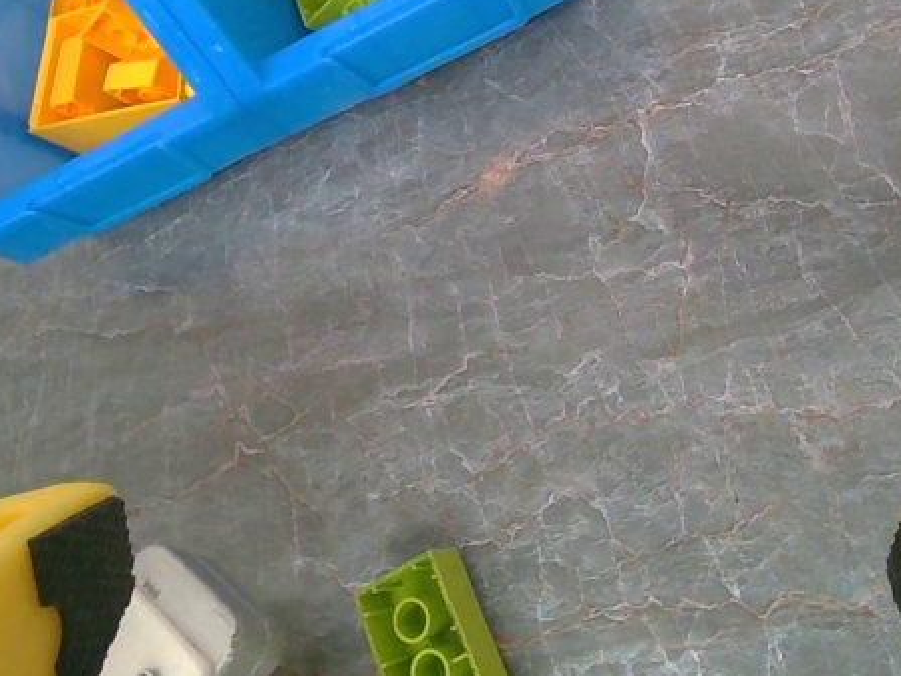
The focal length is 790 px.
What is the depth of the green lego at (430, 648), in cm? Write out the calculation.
Physical span ≈ 3.6 cm
Edges: (378, 669), (487, 627)
Span in pixels = √((487 - 378)² + (669 - 627)²) = 117 px
Depth = focal length · physical span / span in pixels = 790 · 3.6 / 117 = 24.3 cm
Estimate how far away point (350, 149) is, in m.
0.347
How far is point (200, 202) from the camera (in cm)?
37.3
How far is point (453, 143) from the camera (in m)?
0.328
